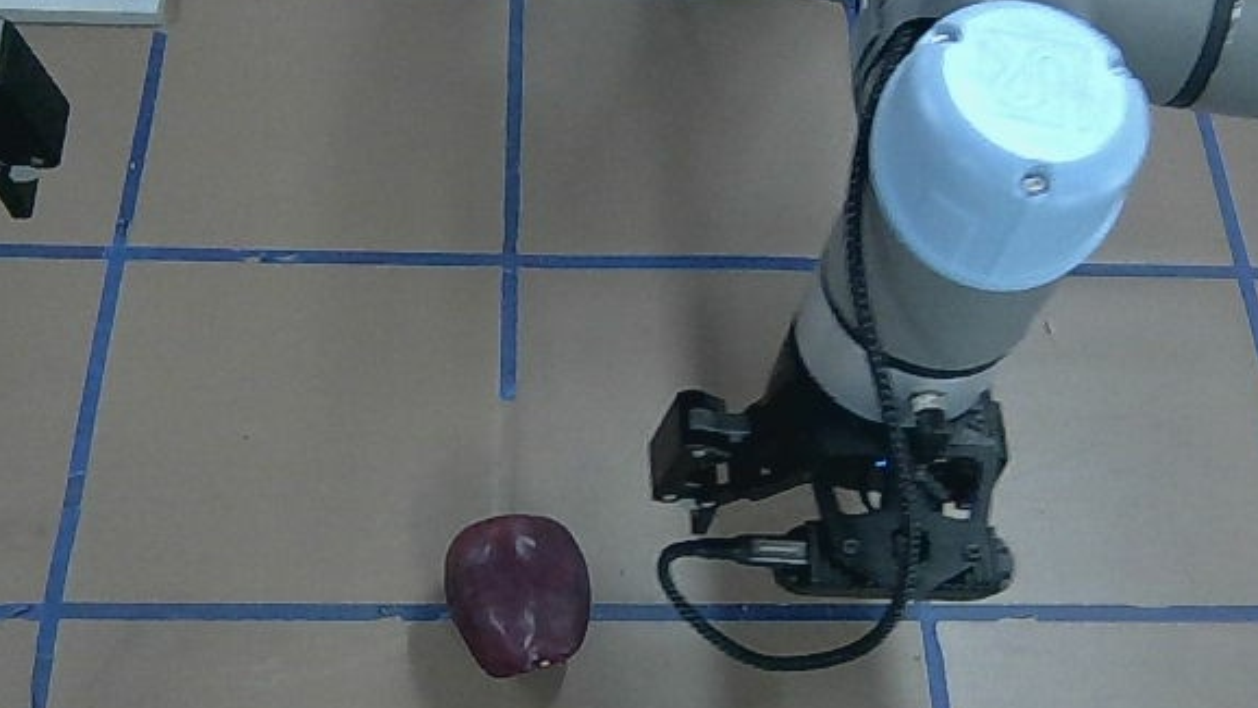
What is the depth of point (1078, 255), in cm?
45.4
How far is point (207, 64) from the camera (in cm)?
103.7
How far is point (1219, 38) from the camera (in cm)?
50.5
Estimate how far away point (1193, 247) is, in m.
0.999
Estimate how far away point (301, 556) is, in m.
0.866
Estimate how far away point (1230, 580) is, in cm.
87.8
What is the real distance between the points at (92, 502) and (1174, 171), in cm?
73.2
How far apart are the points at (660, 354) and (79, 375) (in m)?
0.353
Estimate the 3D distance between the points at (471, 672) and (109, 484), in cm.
24.2
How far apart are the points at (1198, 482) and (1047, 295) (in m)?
0.498
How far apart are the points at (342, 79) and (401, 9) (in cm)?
7.5
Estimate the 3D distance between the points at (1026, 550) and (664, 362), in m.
0.244
